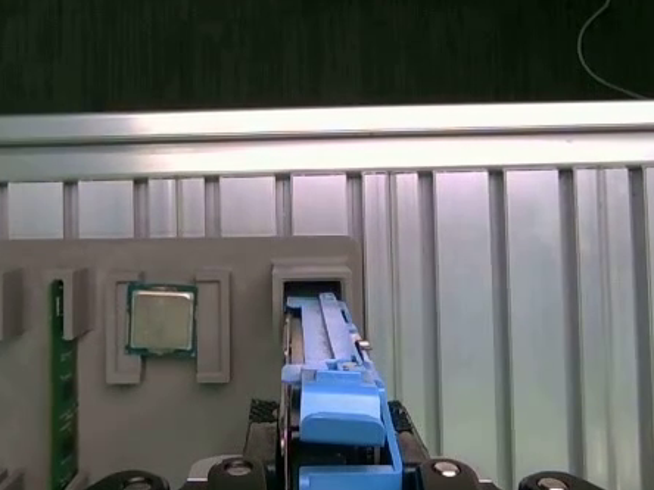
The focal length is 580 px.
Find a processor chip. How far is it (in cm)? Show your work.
Position in the image: (161, 309)
Opposite edges: (161, 353), (162, 285)
Apparent span = sqrt((162 - 161)^2 + (353 - 285)^2) = 68 px
Real span: about 3.5 cm
Distance = focal length * real span / apparent span = 580 * 3.5 / 68 = 29.9 cm
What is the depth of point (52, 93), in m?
1.144
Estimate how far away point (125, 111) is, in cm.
114.5
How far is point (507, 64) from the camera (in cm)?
116.0
